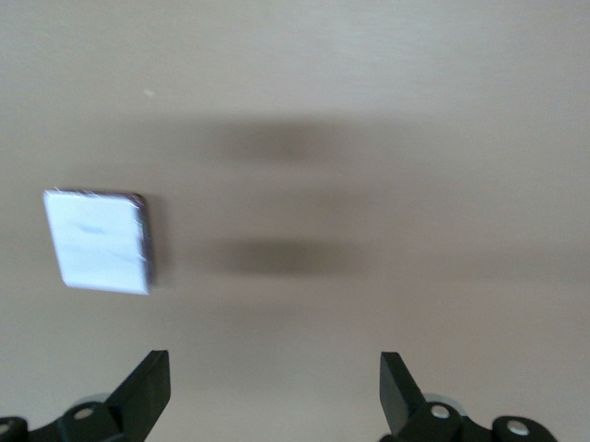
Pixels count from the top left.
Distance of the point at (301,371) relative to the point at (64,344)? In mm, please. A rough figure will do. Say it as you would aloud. two hundred thirty-five millimetres
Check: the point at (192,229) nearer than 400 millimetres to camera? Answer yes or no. yes
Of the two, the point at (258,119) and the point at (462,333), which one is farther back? the point at (462,333)
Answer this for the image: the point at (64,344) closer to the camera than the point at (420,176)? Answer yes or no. no
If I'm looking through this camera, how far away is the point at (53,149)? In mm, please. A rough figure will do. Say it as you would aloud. two hundred seventy-four millimetres
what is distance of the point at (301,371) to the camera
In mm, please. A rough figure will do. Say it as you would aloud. three hundred forty-six millimetres
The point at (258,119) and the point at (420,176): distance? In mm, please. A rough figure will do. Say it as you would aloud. one hundred twenty-eight millimetres
